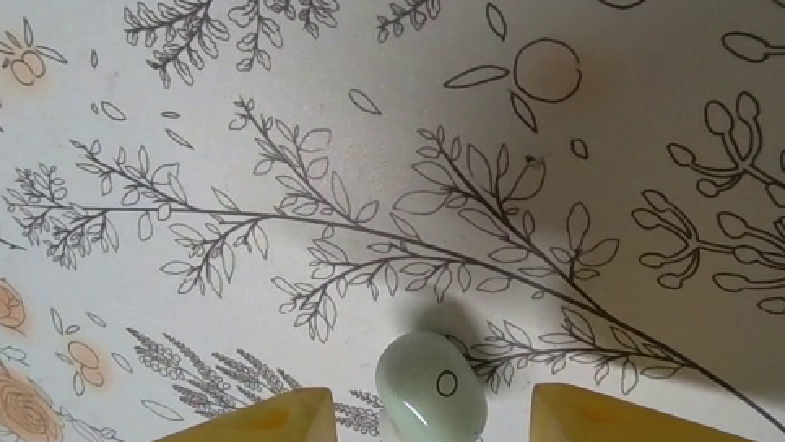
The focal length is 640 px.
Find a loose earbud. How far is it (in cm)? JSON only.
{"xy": [429, 390], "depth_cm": 10.0}
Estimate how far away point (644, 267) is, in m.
0.09
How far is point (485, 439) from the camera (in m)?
0.12
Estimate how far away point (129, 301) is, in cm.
13.5
